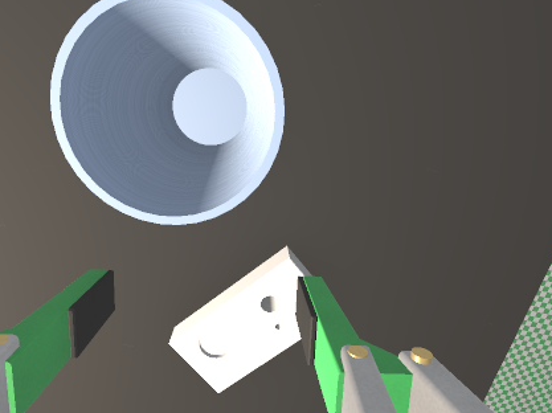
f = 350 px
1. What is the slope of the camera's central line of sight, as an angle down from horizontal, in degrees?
73 degrees
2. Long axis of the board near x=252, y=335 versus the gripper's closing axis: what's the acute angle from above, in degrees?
41 degrees
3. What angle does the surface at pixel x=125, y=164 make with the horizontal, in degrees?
84 degrees
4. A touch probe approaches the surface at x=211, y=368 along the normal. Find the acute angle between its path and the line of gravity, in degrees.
0 degrees
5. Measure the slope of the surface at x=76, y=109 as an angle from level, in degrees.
84 degrees
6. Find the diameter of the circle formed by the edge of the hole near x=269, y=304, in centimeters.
1.2 centimetres
